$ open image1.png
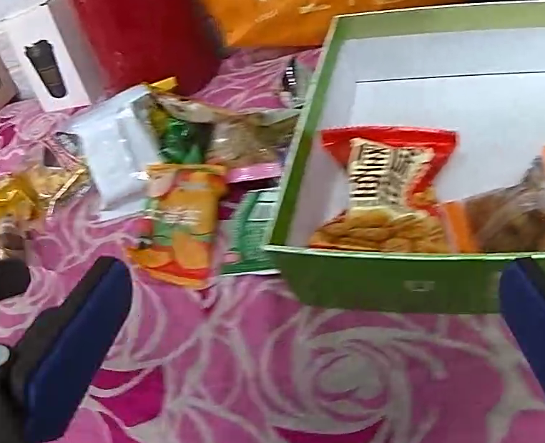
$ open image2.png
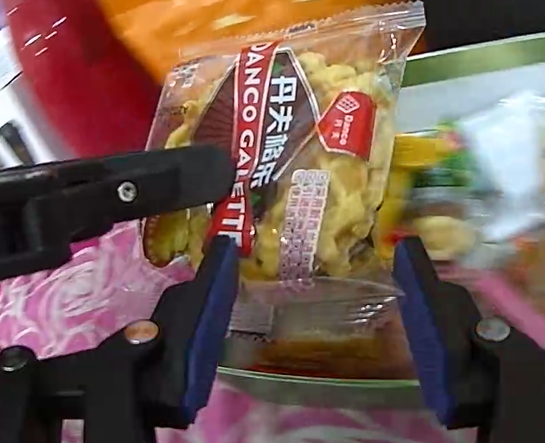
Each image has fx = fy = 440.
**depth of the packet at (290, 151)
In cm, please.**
12.7 cm.

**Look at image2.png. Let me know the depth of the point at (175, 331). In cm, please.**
8.5 cm.

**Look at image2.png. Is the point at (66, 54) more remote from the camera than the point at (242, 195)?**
Yes.

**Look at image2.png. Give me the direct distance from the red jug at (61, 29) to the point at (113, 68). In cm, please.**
6.6 cm.

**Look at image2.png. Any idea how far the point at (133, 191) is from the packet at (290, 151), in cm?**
4.6 cm.

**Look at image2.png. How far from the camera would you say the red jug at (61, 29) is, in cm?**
35.9 cm.

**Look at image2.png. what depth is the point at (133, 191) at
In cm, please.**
11.0 cm.

